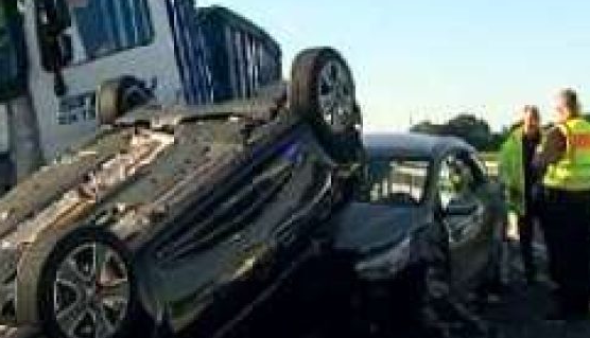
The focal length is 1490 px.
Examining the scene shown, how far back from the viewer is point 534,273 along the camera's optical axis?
47.2 feet

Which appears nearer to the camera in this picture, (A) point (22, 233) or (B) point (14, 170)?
(A) point (22, 233)

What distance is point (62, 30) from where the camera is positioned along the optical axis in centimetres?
1112

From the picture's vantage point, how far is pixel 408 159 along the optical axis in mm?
11952

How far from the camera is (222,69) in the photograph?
1611 cm

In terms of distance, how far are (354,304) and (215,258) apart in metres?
1.99

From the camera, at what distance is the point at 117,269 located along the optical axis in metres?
7.40

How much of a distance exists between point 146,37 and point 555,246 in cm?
380

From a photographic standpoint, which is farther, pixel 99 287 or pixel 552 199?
pixel 552 199

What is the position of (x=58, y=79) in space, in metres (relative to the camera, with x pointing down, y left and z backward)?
(-0.68, 1.79, -11.26)

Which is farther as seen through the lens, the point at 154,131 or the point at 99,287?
the point at 154,131

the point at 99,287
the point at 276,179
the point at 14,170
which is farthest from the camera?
the point at 14,170

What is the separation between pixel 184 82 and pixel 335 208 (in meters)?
4.06

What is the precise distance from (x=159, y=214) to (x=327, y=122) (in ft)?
5.92

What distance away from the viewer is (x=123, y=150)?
954 centimetres

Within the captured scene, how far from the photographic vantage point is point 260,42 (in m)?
19.6

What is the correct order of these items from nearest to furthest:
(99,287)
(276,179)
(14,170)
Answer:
1. (99,287)
2. (276,179)
3. (14,170)

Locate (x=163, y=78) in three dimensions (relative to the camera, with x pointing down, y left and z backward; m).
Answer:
(-0.76, 1.11, -12.60)

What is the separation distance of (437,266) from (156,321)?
3352mm

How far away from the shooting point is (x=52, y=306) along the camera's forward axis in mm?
7035

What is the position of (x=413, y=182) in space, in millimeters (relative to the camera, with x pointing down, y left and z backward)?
(105, -901, -11375)

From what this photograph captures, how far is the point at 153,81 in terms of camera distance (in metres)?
12.4

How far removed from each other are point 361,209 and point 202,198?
8.52 feet
